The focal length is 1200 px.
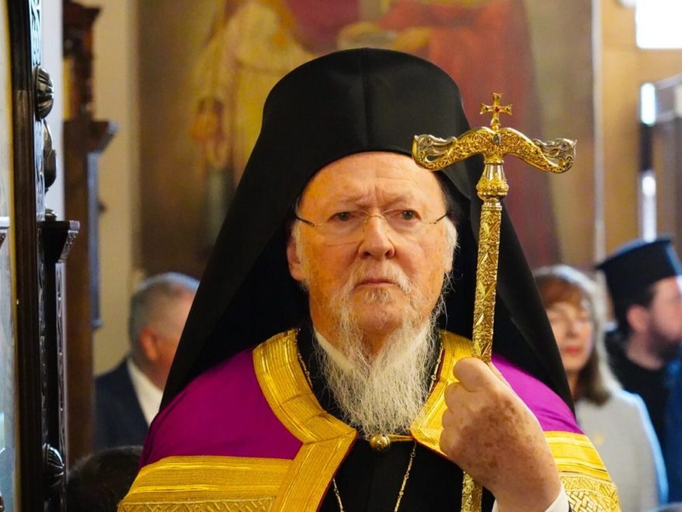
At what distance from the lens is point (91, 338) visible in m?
6.23

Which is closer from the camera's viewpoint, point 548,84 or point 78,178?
point 78,178

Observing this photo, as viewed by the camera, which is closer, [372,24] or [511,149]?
[511,149]

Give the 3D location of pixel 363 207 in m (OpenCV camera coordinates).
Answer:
(0.06, -0.12, 2.95)

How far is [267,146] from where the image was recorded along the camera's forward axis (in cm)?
321

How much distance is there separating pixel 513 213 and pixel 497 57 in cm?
127

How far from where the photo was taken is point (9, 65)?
107 inches

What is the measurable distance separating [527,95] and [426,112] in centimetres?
661

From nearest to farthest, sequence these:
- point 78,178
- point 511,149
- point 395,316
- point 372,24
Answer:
1. point 511,149
2. point 395,316
3. point 78,178
4. point 372,24

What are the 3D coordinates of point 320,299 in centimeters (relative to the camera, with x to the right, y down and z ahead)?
(-5, 11, 306)

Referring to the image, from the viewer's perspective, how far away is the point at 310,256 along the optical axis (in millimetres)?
3041

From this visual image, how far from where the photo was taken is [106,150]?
9.31 metres

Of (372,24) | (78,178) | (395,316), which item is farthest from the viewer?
(372,24)

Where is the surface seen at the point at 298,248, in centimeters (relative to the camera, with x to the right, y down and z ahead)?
(-11, -2, 311)

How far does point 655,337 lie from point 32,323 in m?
4.70

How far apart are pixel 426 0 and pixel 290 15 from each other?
114 cm

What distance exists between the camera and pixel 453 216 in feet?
10.1

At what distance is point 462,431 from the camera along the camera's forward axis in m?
2.46

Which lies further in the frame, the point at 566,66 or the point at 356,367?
the point at 566,66

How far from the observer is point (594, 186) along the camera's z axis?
379 inches

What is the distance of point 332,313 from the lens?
3010 millimetres

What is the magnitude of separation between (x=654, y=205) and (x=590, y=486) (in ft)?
28.1

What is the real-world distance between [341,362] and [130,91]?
6571 mm
